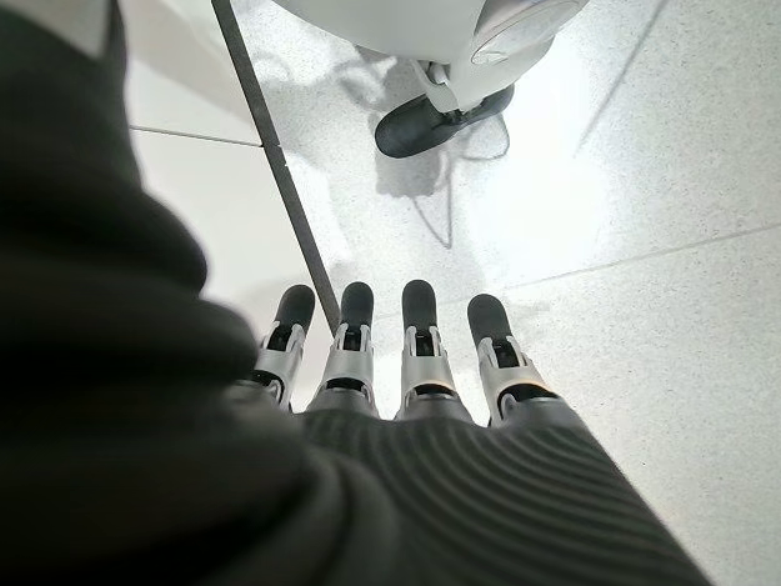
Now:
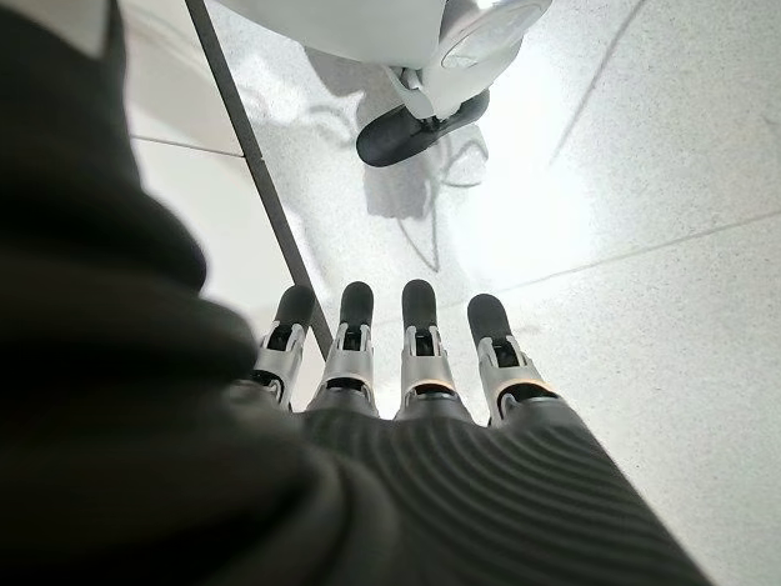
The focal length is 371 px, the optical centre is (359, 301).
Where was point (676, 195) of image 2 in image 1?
[702, 196]
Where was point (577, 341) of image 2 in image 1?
[591, 340]
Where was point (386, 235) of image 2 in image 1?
[402, 227]
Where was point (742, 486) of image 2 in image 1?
[747, 488]
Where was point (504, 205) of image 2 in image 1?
[523, 200]
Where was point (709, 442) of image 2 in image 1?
[716, 444]
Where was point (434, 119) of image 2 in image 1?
[456, 112]
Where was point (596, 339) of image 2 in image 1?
[610, 338]
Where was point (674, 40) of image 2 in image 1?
[709, 35]
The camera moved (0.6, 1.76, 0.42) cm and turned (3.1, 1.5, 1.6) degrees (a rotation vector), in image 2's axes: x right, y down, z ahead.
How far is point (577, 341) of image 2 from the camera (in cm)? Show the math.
Match in image 1: (591, 340)
Lens distortion: small
Corrected for the turn = (591, 340) rotated by (-3.1, -1.5, -1.6) degrees = (580, 353)
Disparity in y = 353 − 341 = 12 px
Pixels from centre = 353 − 301 = 52 px
Depth = (focal length × move down − pixels from centre × move ahead) / disparity = (371 × 1.76 − 52 × 0.42) / 12 = (652.96 − 21.84) / 12 = 631.12 / 12 = 52.6 cm
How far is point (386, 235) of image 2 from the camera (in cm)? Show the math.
Match in image 1: (402, 227)
Lens distortion: small
Corrected for the turn = (402, 227) rotated by (-3.1, -1.5, -1.6) degrees = (390, 247)
Disparity in y = 247 − 235 = 12 px
Pixels from centre = 247 − 301 = -54 px
Depth = (focal length × move down − pixels from centre × move ahead) / disparity = (371 × 1.76 − (-54) × 0.42) / 12 = (652.96 − (-22.68)) / 12 = 675.64 / 12 = 56.3 cm
